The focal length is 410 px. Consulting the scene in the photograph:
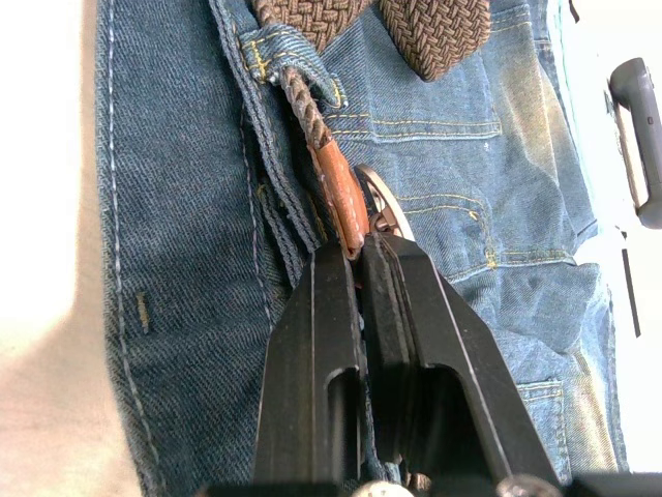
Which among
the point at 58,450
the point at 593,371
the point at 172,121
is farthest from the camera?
the point at 593,371

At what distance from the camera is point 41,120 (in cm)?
8.0

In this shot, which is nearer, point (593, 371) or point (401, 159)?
point (401, 159)

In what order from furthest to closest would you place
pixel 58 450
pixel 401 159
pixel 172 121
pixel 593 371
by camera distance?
pixel 593 371 > pixel 401 159 > pixel 172 121 > pixel 58 450

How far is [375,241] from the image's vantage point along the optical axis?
3.52 inches

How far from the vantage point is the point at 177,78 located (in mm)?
101

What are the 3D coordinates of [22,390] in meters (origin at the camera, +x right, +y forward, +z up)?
(-0.055, 0.072, -0.026)

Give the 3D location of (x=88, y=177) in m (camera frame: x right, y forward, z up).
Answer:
(-0.050, 0.084, 0.014)

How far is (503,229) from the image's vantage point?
0.243m

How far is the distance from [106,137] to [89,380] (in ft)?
0.167

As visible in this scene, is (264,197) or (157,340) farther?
(264,197)

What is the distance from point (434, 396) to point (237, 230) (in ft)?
0.204

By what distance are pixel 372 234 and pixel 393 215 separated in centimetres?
1.7

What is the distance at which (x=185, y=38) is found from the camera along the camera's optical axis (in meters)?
0.104

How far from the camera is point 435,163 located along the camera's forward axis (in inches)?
7.56

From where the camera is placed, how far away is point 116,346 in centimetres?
8.3

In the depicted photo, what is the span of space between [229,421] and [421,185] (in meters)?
0.126

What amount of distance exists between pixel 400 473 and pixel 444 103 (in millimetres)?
194

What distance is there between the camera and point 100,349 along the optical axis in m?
0.080

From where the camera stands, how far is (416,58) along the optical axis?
190mm

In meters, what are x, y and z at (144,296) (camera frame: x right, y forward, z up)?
(-0.040, 0.087, -0.011)

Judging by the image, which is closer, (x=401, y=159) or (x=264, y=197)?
(x=264, y=197)

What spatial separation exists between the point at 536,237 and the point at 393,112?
0.159 m
